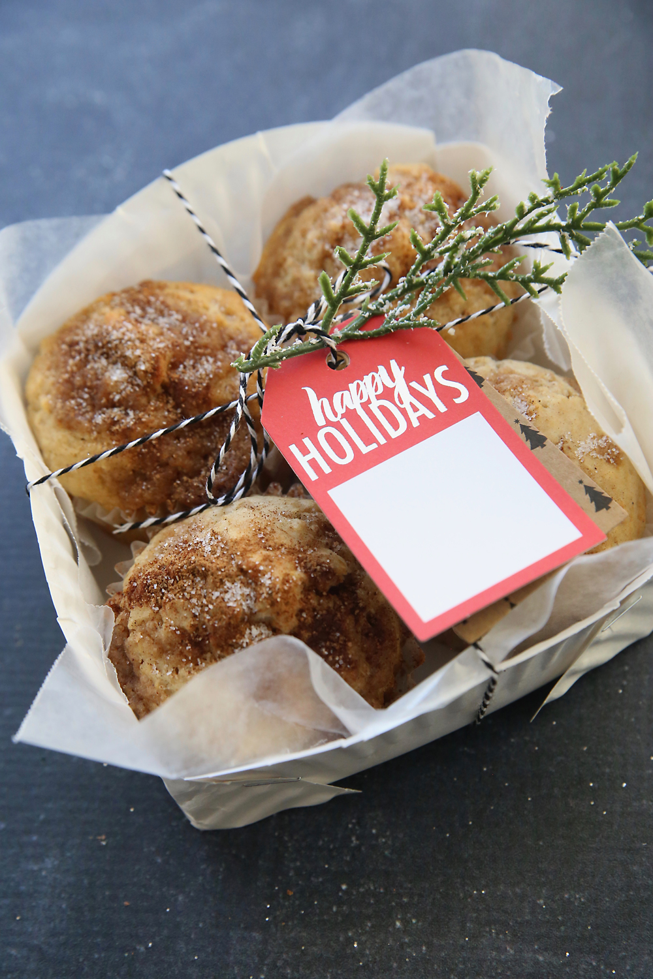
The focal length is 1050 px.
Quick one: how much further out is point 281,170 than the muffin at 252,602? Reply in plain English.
About 88 millimetres.
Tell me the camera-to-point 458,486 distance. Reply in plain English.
Somewhere near 265 millimetres.
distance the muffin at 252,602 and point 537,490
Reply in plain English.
Just about 77 millimetres.
